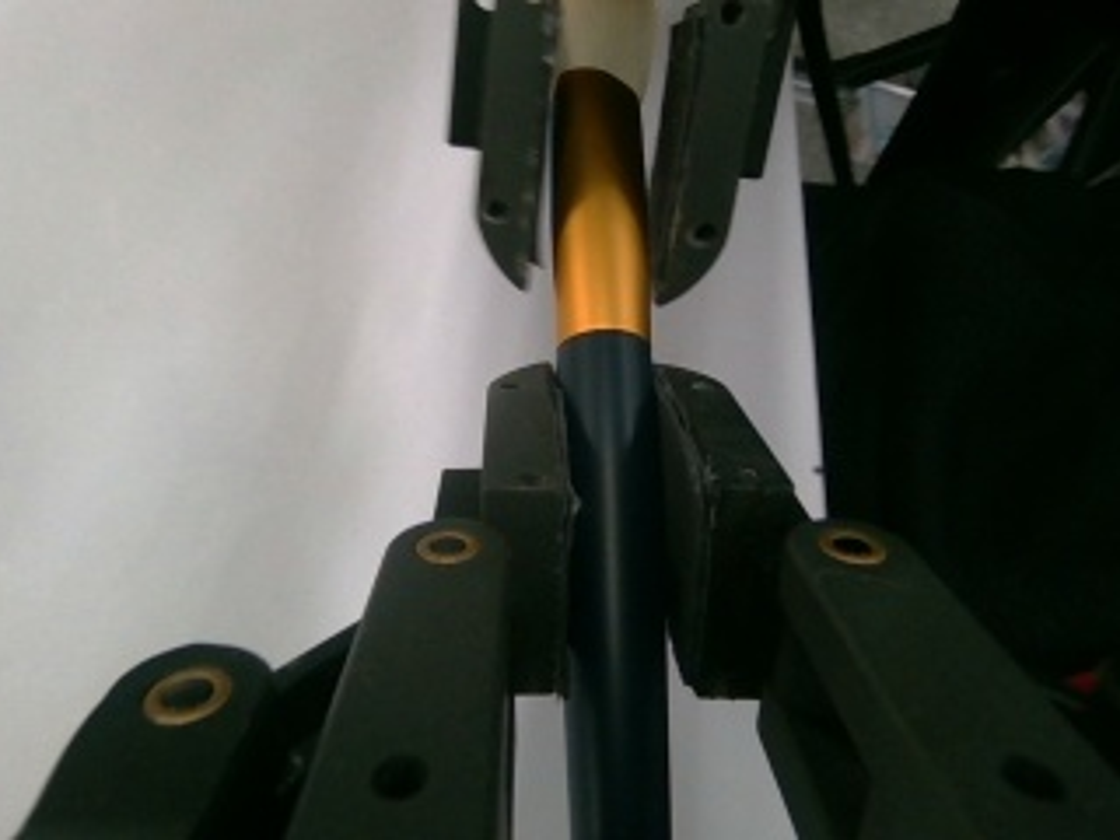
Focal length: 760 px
What's the camera depth reading for the copper ferrule seen at x=593, y=127 (mm)?
approx. 101 mm
Looking at the copper ferrule seen at x=593, y=127, how wide is it (mm)?
approx. 12 mm
